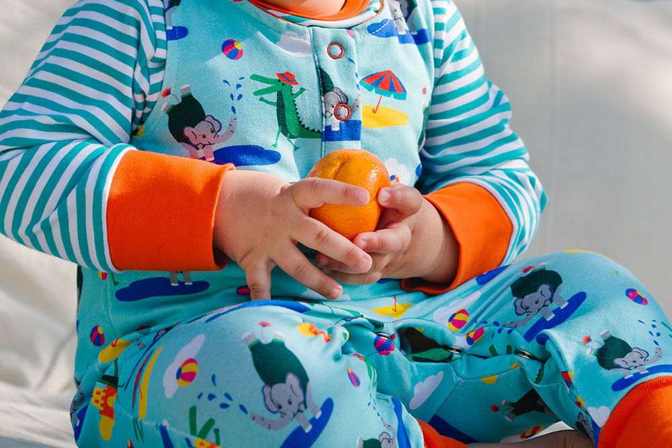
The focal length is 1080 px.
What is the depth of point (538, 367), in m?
0.691
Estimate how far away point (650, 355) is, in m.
0.668
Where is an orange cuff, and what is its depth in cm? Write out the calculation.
Pixel: (163, 213)
Edge pixels: (163, 270), (164, 154)
Size in pixels = sqrt((164 - 163)^2 + (270 - 154)^2) = 116 px
True size ≈ 7.4 cm
Depth = focal length * true size / size in pixels = 1080 * 7.4 / 116 = 68.9 cm
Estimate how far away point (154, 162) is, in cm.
70.4
